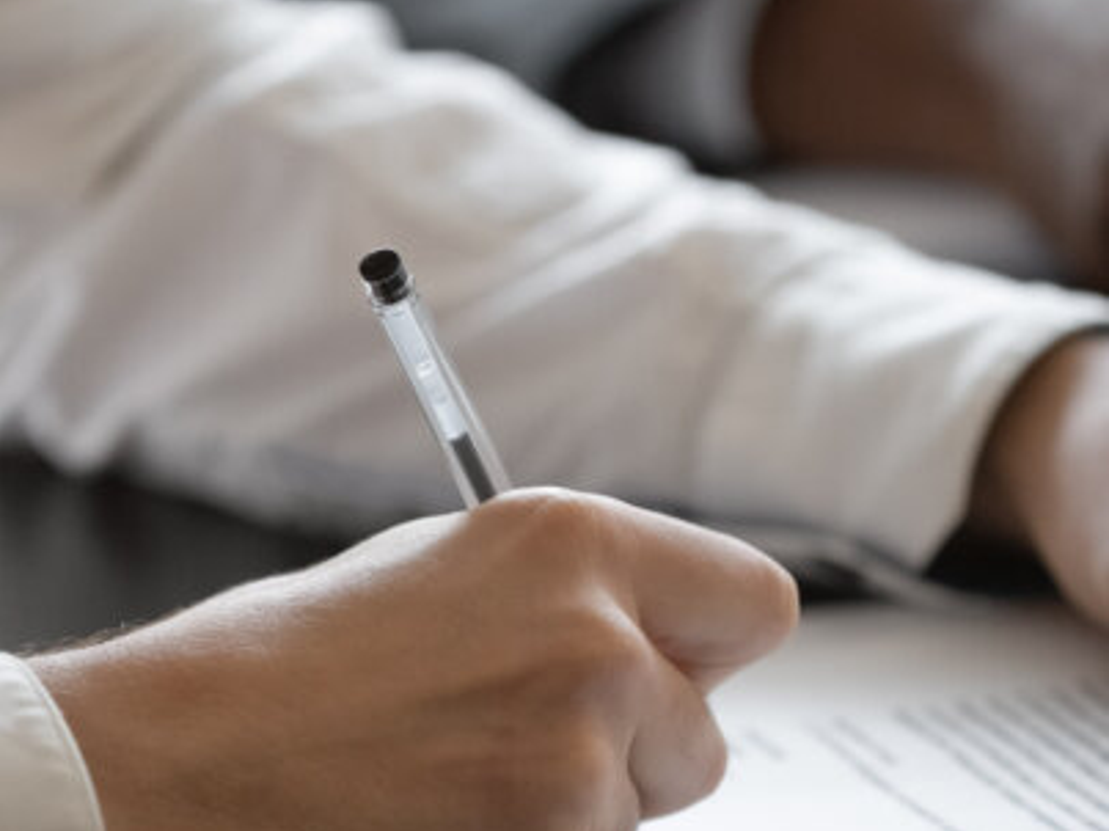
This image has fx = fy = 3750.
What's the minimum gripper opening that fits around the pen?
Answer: 0.8 cm, roughly.
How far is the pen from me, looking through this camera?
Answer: 66.8 cm from the camera.
